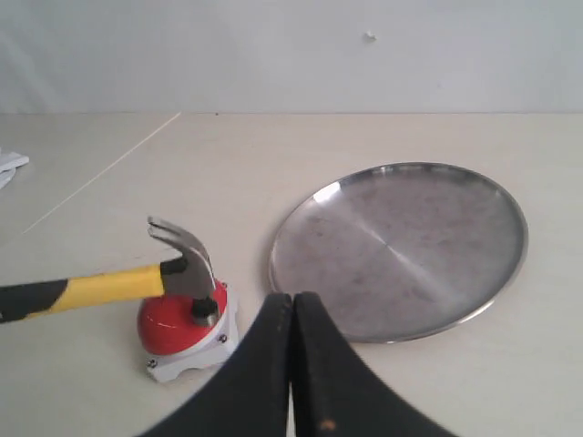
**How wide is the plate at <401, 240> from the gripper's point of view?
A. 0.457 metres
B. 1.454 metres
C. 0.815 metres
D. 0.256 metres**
D.

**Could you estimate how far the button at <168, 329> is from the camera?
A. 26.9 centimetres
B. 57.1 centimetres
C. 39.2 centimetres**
C.

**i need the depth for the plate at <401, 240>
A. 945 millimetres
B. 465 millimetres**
B.

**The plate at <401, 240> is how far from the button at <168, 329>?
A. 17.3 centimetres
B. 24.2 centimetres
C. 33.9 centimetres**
B.

